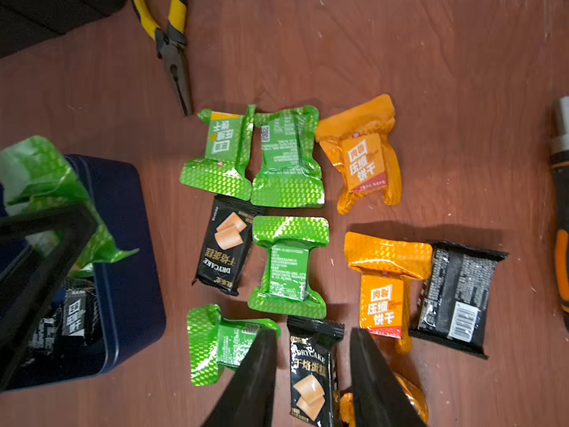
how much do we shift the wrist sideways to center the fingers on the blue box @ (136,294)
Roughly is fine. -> 0.17 m left to line up with the blue box @ (136,294).
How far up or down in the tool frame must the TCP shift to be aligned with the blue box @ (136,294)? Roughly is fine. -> The TCP, moving up or down in the end effector's frame to center on the blue box @ (136,294), needs to go 0.10 m down.
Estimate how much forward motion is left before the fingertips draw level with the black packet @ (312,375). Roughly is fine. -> It's 0.07 m.
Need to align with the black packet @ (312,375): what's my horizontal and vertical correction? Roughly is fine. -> Needs 0.01 m left and 0.13 m down to point at the black packet @ (312,375).
